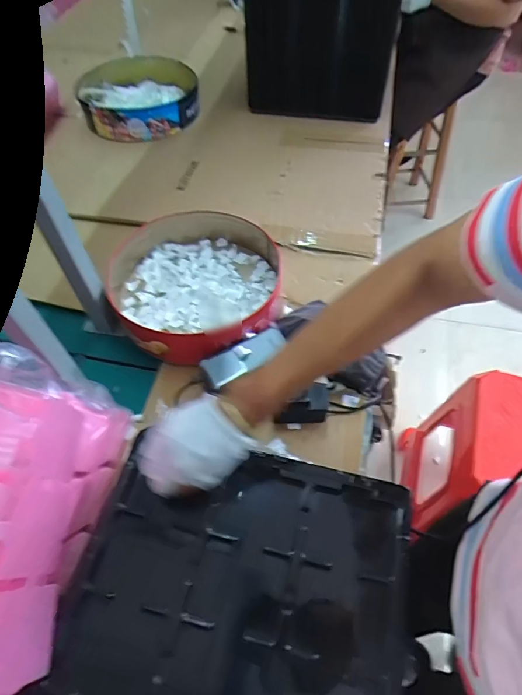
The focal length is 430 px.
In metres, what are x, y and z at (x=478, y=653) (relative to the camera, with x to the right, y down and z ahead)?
(0.177, 0.249, 0.347)

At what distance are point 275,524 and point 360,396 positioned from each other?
22.4 centimetres

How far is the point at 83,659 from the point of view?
0.41 metres

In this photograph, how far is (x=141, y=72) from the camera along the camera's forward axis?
3.647 ft

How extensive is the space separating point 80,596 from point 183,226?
1.975 ft

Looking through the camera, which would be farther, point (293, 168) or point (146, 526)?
point (293, 168)

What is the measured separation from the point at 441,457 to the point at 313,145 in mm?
948

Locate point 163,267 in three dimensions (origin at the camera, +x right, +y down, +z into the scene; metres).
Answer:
(-0.176, -0.143, 0.765)

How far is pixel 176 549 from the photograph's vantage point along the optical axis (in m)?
0.49

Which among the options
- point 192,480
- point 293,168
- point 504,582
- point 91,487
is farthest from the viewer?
point 293,168

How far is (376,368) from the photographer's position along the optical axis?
1.974 ft

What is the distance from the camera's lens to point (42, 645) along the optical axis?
385mm

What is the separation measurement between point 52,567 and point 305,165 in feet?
2.89

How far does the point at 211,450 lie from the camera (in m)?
0.44

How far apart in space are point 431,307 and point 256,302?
35.9 cm

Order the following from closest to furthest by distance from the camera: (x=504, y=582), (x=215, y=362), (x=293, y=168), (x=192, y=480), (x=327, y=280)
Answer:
(x=504, y=582) < (x=192, y=480) < (x=215, y=362) < (x=327, y=280) < (x=293, y=168)

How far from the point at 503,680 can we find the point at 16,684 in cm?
38.7

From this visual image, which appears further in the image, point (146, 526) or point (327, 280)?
point (327, 280)

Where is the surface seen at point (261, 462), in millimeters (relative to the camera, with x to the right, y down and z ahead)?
(0, 139, 514)

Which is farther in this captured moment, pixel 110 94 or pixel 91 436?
pixel 110 94

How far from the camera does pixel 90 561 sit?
452 millimetres

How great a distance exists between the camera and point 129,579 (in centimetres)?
45.7

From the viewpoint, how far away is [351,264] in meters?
0.78
